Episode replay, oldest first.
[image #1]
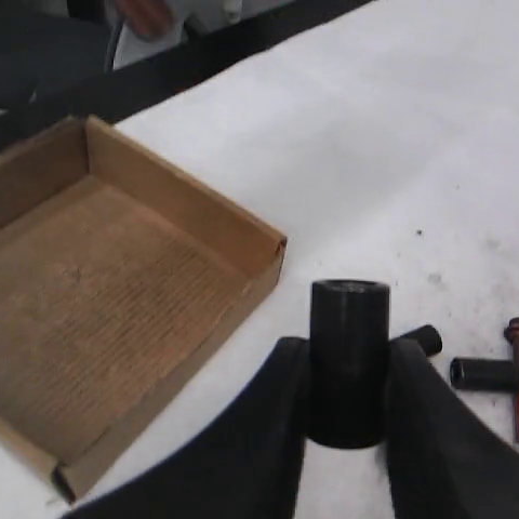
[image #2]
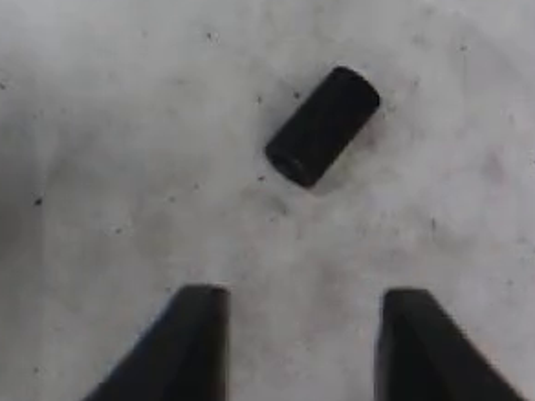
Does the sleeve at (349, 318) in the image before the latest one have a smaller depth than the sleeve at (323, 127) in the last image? yep
